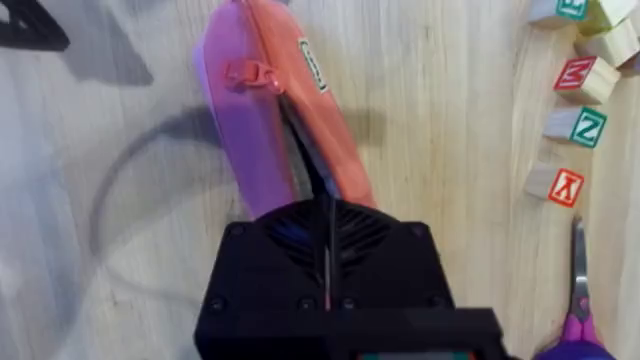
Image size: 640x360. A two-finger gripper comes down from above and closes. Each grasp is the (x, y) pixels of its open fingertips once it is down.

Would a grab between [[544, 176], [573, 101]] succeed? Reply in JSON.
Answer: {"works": false, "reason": "blocked"}

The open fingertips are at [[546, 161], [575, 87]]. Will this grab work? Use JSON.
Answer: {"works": false, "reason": "blocked"}

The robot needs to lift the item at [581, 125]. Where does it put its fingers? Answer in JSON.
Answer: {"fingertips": [[530, 122], [585, 155]]}

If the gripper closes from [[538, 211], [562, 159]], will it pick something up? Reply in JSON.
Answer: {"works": true}

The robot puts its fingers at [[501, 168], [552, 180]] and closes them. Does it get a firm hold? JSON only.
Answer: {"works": false, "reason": "finger_hits_object"}

